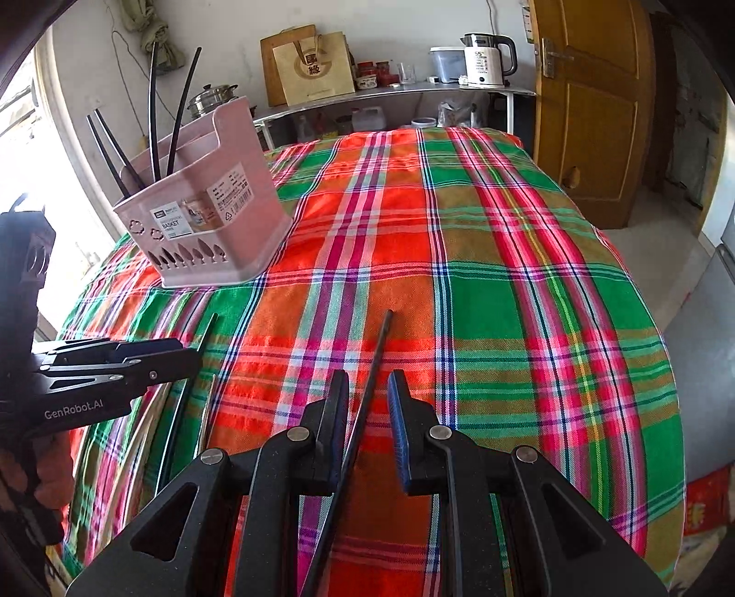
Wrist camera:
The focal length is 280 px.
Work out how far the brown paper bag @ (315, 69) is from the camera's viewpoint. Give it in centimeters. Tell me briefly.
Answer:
About 87.0 cm.
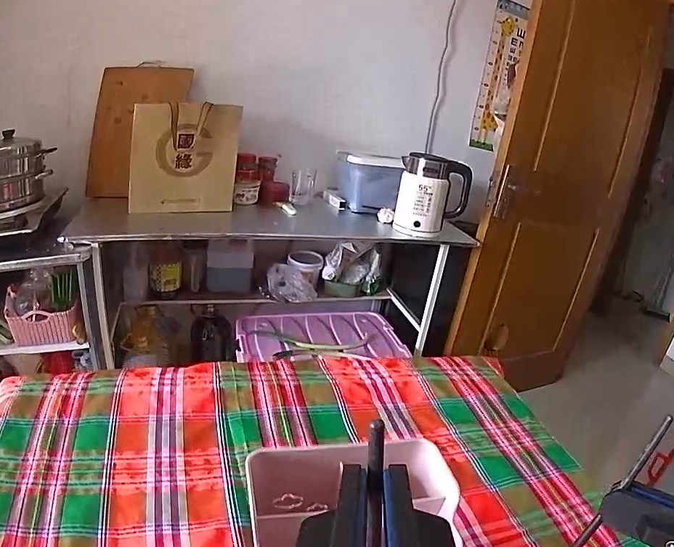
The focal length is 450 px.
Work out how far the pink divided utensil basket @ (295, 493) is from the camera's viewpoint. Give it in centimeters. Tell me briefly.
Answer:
About 31.4 cm.
